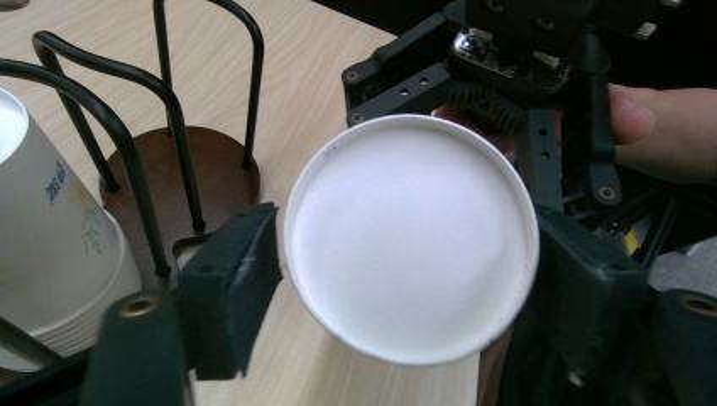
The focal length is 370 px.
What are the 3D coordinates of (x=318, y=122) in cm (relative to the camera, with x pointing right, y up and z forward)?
(-3.9, 7.9, 35.9)

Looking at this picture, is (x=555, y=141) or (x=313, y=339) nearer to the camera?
(x=555, y=141)

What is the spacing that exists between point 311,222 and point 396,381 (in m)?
0.187

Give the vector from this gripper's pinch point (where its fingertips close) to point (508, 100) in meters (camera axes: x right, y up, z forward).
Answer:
(0.054, 0.051, 0.043)

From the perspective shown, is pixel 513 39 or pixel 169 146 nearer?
pixel 513 39

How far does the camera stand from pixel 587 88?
148 millimetres

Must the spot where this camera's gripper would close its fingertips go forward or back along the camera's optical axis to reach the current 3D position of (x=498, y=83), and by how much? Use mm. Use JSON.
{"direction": "forward", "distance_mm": 42}

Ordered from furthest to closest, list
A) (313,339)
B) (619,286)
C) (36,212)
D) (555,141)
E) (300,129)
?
(300,129) > (313,339) > (555,141) > (36,212) > (619,286)

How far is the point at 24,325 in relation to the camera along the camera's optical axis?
0.146 m

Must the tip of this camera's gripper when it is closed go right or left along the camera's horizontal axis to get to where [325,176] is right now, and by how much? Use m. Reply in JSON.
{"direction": "left", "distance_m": 0.017}

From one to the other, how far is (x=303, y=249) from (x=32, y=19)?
0.433 m

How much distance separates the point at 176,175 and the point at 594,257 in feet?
0.886

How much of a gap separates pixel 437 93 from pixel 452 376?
0.183m

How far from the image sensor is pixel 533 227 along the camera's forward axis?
77 mm

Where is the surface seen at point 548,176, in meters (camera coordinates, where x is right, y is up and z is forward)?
(0.071, 0.010, 0.138)

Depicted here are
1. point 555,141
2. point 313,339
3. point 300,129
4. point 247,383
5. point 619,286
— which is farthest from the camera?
point 300,129

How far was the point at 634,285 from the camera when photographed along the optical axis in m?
0.061

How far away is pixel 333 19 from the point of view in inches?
19.39

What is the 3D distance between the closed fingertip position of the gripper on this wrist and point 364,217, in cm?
3.3

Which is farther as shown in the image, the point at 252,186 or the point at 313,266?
the point at 252,186

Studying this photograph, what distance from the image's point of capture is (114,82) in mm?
323

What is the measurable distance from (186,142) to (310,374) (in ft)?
0.493

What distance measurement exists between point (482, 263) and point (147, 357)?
0.063 meters

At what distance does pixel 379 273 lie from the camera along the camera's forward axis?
3.14 inches

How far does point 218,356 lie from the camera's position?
2.69 inches

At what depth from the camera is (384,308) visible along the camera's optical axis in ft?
0.257

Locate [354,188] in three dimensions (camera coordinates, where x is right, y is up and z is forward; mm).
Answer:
(-1, 3, 82)
